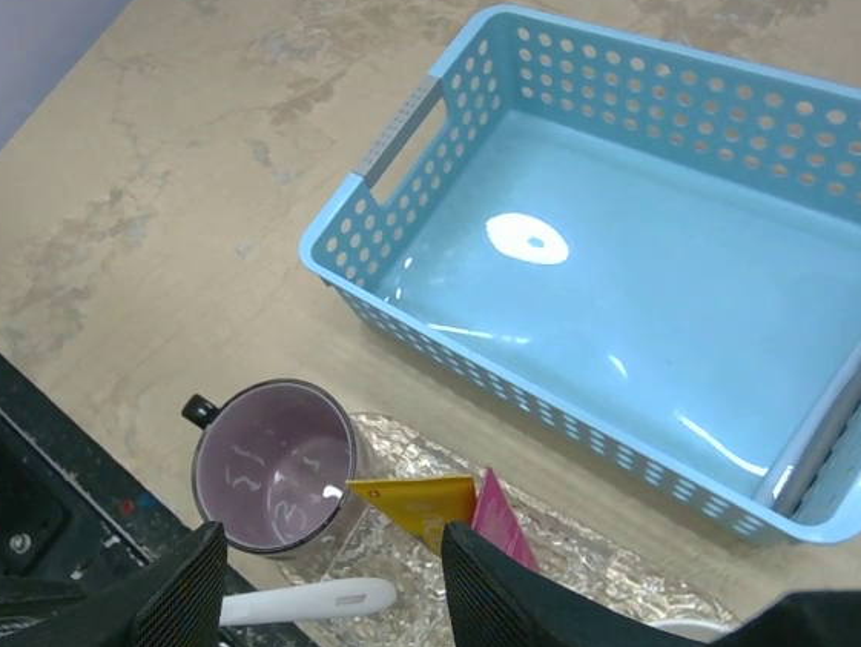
How far in front of the tool tip does the white toothbrush at [786, 480] sit along the gripper's axis, ignoring sideways offset in cm? Use a full sentence. Along where the gripper points, the separation between its tips and the white toothbrush at [786, 480] is 11.9 centimeters.
What is the fingertip distance to the handle at [344, 597] in cm? Use a full sentence. From the end effector fingertips to the handle at [344, 597] it is 13.2 centimeters.
Is the gripper to the left of the white toothbrush at [786, 480] in the image? yes
